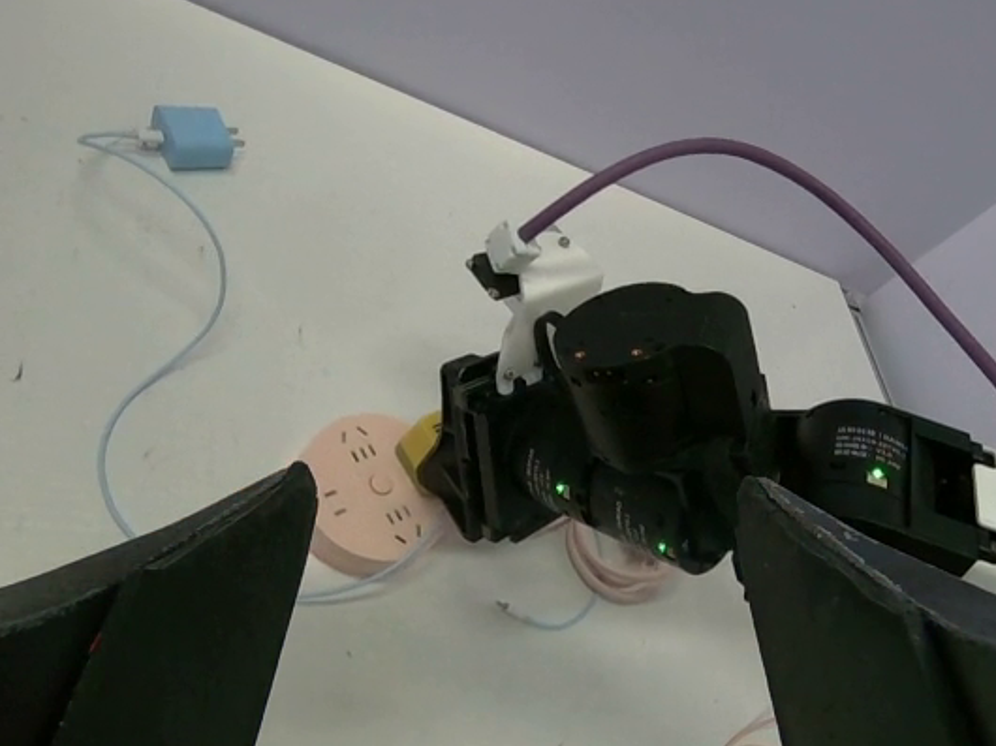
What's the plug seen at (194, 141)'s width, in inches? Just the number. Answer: 2
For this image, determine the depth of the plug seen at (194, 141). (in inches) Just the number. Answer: 20
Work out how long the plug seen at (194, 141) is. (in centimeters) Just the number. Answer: 6
